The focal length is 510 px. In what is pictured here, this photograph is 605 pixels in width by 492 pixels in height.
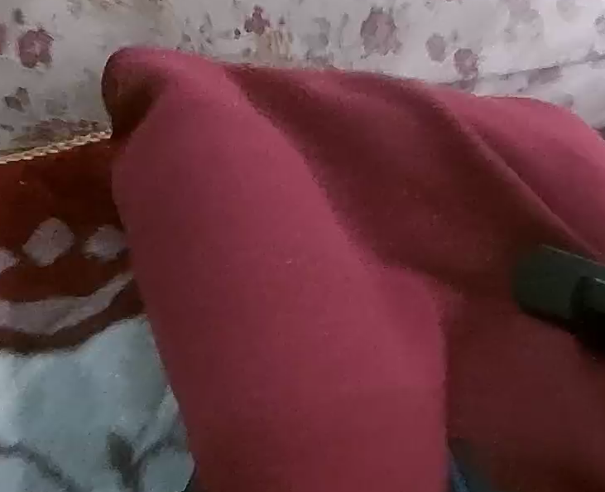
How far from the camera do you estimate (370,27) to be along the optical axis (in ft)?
0.95

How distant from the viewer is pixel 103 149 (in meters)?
0.26

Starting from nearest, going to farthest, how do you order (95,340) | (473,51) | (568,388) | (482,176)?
(568,388)
(482,176)
(95,340)
(473,51)

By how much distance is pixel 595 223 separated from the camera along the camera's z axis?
15.4cm

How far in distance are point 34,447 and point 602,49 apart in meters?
0.46

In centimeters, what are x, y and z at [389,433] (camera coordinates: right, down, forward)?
(1.7, 3.8, 9.6)

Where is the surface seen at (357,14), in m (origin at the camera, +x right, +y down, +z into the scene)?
(0.031, -0.141, 0.285)

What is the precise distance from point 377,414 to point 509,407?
0.06 meters

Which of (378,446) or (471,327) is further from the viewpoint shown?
(471,327)

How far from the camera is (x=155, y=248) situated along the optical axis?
122 mm

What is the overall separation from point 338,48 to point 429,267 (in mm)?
187

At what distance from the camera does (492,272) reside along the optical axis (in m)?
0.15

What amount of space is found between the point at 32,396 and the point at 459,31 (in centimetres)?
31.9

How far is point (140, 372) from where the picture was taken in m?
0.17

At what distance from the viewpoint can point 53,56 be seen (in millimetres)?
237

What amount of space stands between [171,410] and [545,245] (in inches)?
5.29

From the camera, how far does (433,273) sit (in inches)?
5.97

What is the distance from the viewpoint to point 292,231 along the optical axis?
0.12m

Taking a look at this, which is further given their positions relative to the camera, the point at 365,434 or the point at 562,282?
the point at 562,282

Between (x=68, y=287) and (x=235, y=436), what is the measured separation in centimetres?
13.1

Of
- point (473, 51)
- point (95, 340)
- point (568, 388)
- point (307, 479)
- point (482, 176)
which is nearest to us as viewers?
point (307, 479)

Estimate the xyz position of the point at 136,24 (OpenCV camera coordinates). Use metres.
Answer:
(-0.090, -0.121, 0.246)

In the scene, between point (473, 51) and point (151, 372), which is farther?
point (473, 51)
